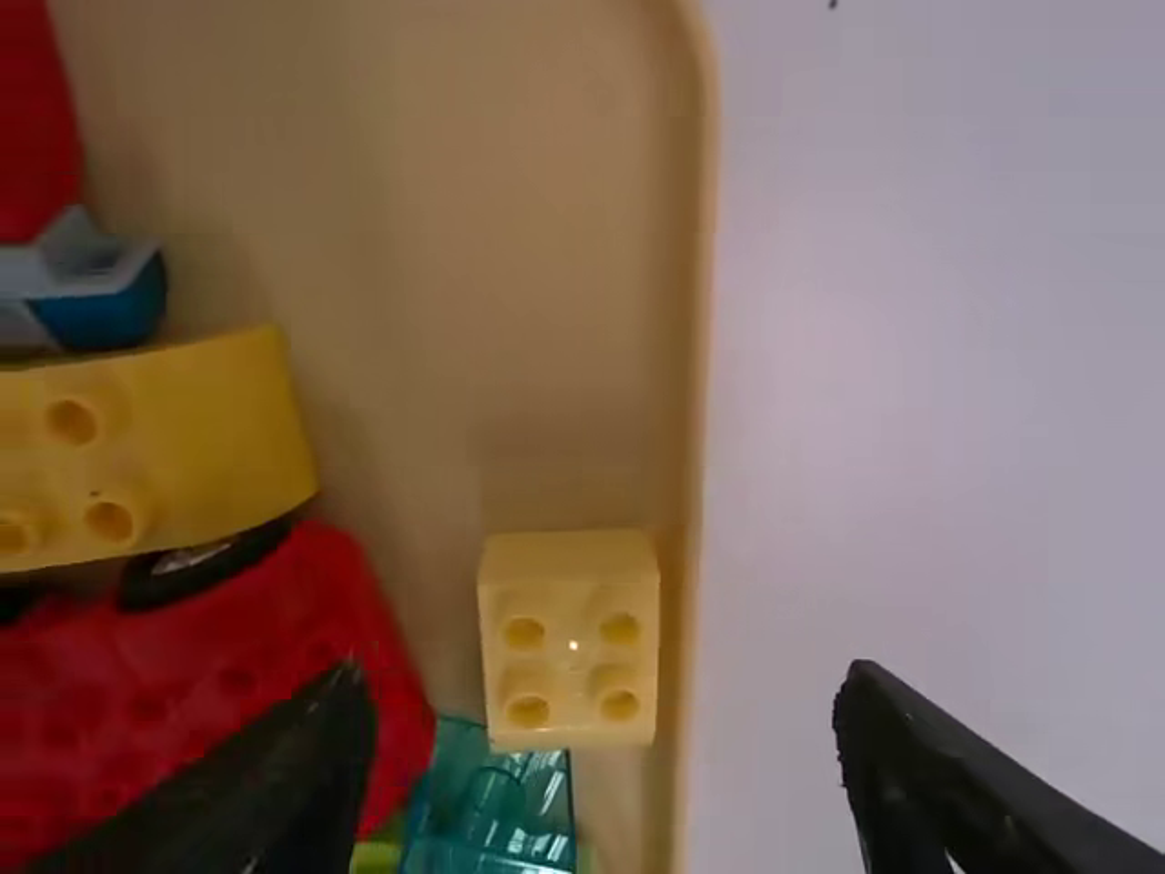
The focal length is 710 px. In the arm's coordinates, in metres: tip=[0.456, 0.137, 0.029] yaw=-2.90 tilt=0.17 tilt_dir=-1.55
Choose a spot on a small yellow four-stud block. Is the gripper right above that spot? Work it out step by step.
Small yellow four-stud block: pixel (568, 640)
Where the gripper would land: (594, 587)
Gap right in the image ≈ -0.005 m
Gap up in the image ≈ -0.010 m
Image right, in the arm's axes = (cos(yaw), sin(yaw)) = (cos(-2.90), sin(-2.90)) = (-0.971, -0.239)
Image up, in the arm's axes = (-sin(yaw), cos(yaw)) = (0.239, -0.971)
Move = gap right × image right + gap up × image up = -0.005 × (-0.971, -0.239) + (-0.010) × (0.239, -0.971) = (0.002, 0.011) m
Goal = tip + move = (0.456, 0.137) + (0.002, 0.011) = (0.458, 0.148) m
Length of the move = √(0.002² + 0.011²) = 0.011 m
Lined up (within 0.02 m)? 0.011 < 0.02, so yes
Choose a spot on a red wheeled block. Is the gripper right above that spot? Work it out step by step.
Red wheeled block: pixel (202, 692)
Where the gripper would land: (594, 587)
Gap right in the image ≈ -0.064 m
Gap up in the image ≈ -0.011 m
Image right, in the arm's axes = (cos(yaw), sin(yaw)) = (cos(-2.90), sin(-2.90)) = (-0.971, -0.239)
Image up, in the arm's axes = (-sin(yaw), cos(yaw)) = (0.239, -0.971)
Move = gap right × image right + gap up × image up = -0.064 × (-0.971, -0.239) + (-0.011) × (0.239, -0.971) = (0.060, 0.026) m
Goal = tip + move = (0.456, 0.137) + (0.060, 0.026) = (0.516, 0.163) m
Length of the move = √(0.060² + 0.026²) = 0.065 m
Lined up (within 0.02 m)? 0.065 ≥ 0.02, so no
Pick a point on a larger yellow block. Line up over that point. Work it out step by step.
Larger yellow block: pixel (144, 448)
Where the gripper would land: (594, 587)
Gap right in the image ≈ -0.068 m
Gap up in the image ≈ 0.029 m
Image right, in the arm's axes = (cos(yaw), sin(yaw)) = (cos(-2.90), sin(-2.90)) = (-0.971, -0.239)
Image up, in the arm's axes = (-sin(yaw), cos(yaw)) = (0.239, -0.971)
Move = gap right × image right + gap up × image up = -0.068 × (-0.971, -0.239) + 0.029 × (0.239, -0.971) = (0.073, -0.012) m
Goal = tip + move = (0.456, 0.137) + (0.073, -0.012) = (0.529, 0.125) m
Length of the move = √(0.073² + (-0.012)²) = 0.074 m
Lined up before moving (within 0.02 m)? 0.074 ≥ 0.02, so no
